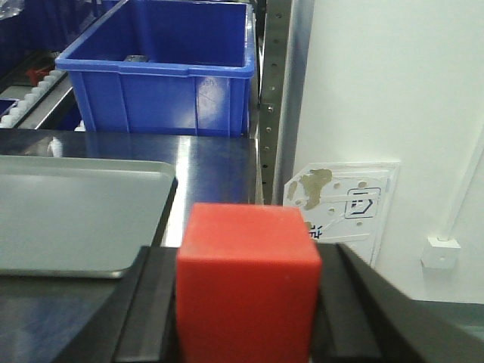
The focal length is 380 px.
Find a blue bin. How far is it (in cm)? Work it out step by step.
Position in the image: (190, 90)
Edge pixels: (56, 62), (253, 70)
Span in pixels = sqrt((253 - 56)^2 + (70 - 62)^2) = 197 px
Real span ≈ 33.9 cm
Distance = focal length * real span / span in pixels = 380 * 33.9 / 197 = 65.4 cm
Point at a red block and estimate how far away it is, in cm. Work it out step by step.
Position in the image: (249, 266)
Edge pixels: (177, 282), (317, 286)
Span in pixels = sqrt((317 - 177)^2 + (286 - 282)^2) = 140 px
Real span ≈ 3.2 cm
Distance = focal length * real span / span in pixels = 380 * 3.2 / 140 = 8.7 cm
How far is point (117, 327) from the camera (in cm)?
8.1
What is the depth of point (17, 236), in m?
0.45
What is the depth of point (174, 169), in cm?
58.0
